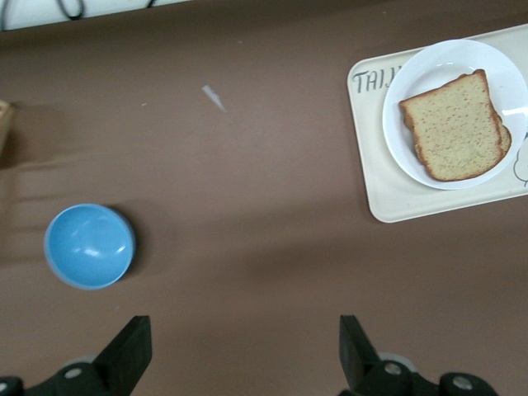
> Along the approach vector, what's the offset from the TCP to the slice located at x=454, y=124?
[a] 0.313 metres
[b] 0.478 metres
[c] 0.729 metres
[a]
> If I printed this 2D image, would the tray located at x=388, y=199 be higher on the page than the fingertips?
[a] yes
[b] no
[a]
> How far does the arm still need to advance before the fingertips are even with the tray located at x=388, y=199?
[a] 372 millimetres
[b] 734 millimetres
[a]
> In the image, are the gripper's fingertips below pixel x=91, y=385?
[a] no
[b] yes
[a]
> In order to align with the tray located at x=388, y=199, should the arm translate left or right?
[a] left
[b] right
[b]
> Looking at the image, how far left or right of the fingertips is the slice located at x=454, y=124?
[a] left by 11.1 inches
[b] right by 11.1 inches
[b]
